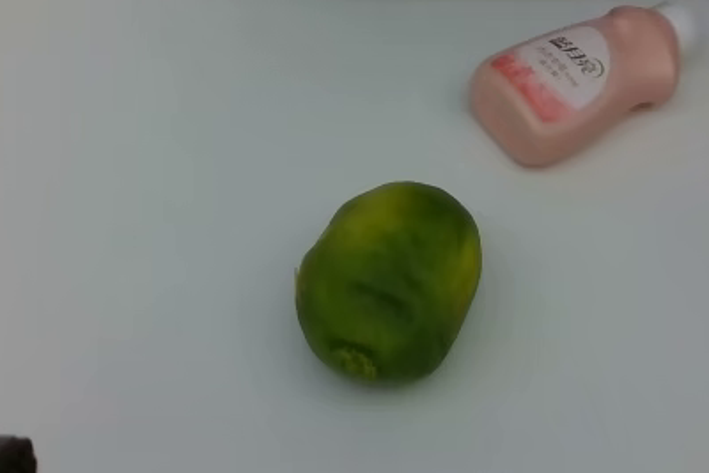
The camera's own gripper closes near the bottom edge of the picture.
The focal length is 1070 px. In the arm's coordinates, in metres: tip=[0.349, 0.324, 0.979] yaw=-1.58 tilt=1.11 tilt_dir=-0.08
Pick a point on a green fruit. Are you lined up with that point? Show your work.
Green fruit: pixel (387, 279)
Going straight down, the gripper lands: below the picture
Error right in the picture ≈ 0.033 m
Error up in the picture ≈ 0.155 m
Picture right, in the arm's axes = (cos(yaw), sin(yaw)) = (cos(-1.58), sin(-1.58)) = (-0.009, -1.000)
Picture up, in the arm's axes = (-sin(yaw), cos(yaw)) = (1.000, -0.009)
Move = error right × picture right + error up × picture up = 0.033 × (-0.009, -1.000) + 0.155 × (1.000, -0.009) = (0.155, -0.034) m
Target = tip + move = (0.349, 0.324) + (0.155, -0.034) = (0.504, 0.290) m
Distance to move = √(0.155² + (-0.034)²) = 0.159 m
Lined up (within 0.02 m)? 0.159 ≥ 0.02, so no
